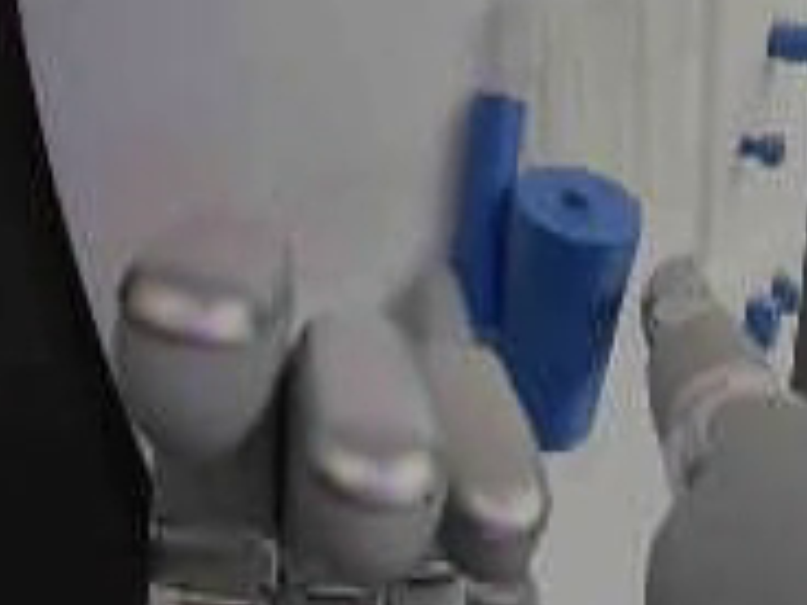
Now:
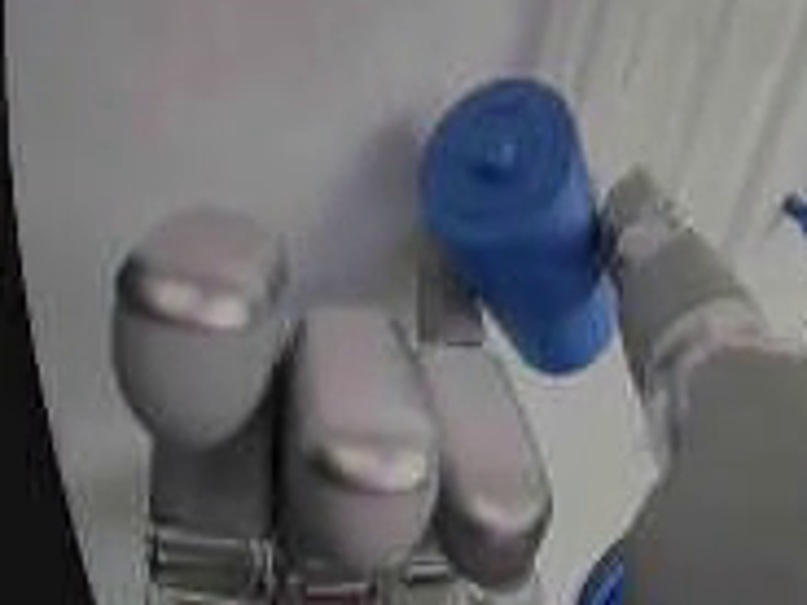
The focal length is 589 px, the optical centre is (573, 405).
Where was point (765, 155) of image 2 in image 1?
[710, 119]
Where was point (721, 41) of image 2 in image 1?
[644, 52]
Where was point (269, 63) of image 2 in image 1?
[306, 273]
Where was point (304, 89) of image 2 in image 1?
[338, 278]
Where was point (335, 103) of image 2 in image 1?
[364, 276]
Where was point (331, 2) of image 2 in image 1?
[337, 201]
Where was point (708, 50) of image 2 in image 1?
[636, 65]
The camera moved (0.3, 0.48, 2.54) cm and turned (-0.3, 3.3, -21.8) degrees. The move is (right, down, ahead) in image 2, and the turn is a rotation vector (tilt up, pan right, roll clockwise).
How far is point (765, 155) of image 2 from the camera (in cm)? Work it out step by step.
Same point in image 1: (710, 119)
Lens distortion: too large to triangulate
Depth by eye: about 20.4 cm
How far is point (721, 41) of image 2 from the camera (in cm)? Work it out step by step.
Same point in image 1: (644, 52)
Lens distortion: too large to triangulate
Depth by eye: about 16.3 cm
